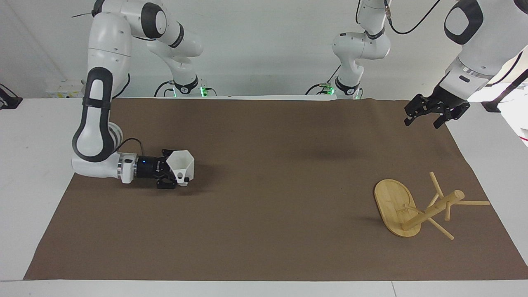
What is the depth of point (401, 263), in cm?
81.7
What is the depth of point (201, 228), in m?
0.873
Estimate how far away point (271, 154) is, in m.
1.059
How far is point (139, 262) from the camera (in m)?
0.805
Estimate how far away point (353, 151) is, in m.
1.069
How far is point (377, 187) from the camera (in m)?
0.963
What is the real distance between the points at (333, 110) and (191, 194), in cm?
74.7
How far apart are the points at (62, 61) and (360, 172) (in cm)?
201.1
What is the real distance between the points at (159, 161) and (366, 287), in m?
0.769
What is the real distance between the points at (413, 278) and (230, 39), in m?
1.547
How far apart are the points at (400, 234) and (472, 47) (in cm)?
60.0
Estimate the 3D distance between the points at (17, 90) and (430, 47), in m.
3.002
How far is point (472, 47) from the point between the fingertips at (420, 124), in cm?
24.7
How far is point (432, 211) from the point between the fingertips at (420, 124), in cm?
25.2
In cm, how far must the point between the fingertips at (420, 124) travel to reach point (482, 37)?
27.2
